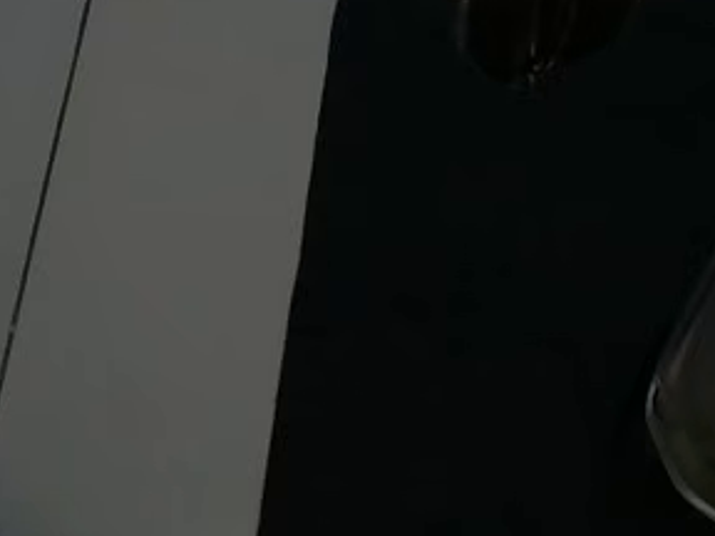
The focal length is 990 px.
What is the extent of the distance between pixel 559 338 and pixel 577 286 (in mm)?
32

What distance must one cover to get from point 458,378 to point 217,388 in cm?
14.6

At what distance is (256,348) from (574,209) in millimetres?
207

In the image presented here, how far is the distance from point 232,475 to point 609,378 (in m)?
0.226

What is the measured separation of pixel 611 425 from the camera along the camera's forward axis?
55.4 centimetres

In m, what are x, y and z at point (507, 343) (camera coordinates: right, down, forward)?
(0.088, 0.043, 0.572)

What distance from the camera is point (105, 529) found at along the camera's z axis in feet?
1.987

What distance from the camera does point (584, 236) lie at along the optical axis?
569 mm

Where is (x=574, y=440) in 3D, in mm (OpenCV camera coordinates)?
(123, 97, 558)

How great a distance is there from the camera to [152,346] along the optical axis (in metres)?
0.624

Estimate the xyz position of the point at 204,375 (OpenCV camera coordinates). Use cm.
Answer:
(-9.1, 6.4, 61.3)

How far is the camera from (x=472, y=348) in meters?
0.578

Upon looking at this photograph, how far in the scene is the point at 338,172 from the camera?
61.7 centimetres

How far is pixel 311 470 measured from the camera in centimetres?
58.9

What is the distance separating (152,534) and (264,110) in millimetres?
263

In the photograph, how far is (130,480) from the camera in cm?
60.9

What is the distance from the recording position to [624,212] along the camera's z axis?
1.848ft
